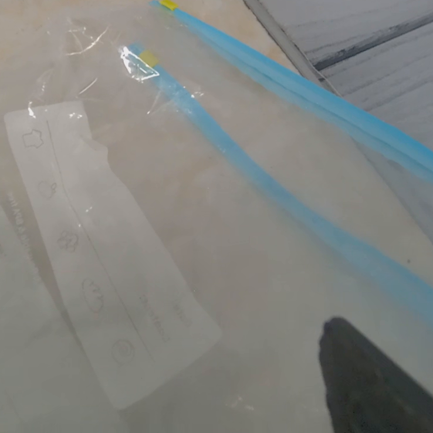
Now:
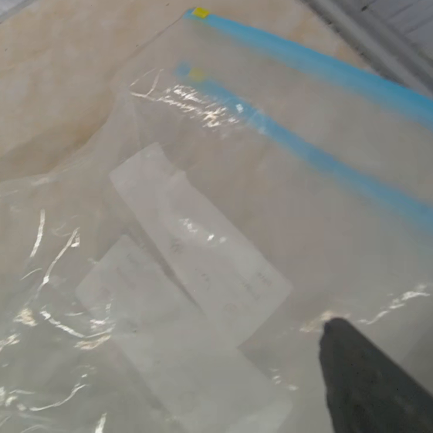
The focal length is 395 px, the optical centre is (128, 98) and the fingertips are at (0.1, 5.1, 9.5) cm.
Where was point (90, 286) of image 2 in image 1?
out of view
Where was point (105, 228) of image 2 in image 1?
out of view
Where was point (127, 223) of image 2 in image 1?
[7, 188]
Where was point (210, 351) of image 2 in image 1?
[75, 406]
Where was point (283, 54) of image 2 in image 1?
[250, 66]
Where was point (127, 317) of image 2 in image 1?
out of view
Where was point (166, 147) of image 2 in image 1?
[91, 115]
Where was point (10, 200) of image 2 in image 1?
out of view
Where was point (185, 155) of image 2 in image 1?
[110, 135]
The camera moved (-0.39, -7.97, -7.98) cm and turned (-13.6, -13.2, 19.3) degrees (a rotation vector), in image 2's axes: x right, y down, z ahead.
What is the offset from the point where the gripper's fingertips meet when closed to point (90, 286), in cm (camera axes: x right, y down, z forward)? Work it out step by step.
Same point in image 1: out of view, so can't triangulate
Depth by eye ≈ 27.5 cm
Right of the camera ≈ -2.6 cm
Down from the camera ≈ 12.2 cm
Offset = (right, down, depth) − fingertips = (-2.6, 12.2, 27.5) − (0.1, 5.1, 9.5) = (-2.7, 7.1, 18.0) cm
Between the fingers? no
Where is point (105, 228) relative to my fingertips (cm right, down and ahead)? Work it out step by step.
Same point in image 1: out of view, so can't triangulate
Depth by eye ≈ 29.1 cm
Right of the camera ≈ -1.7 cm
Down from the camera ≈ 8.9 cm
Offset = (right, down, depth) − fingertips = (-1.7, 8.9, 29.1) − (0.1, 5.1, 9.5) = (-1.8, 3.8, 19.6) cm
Between the fingers? no
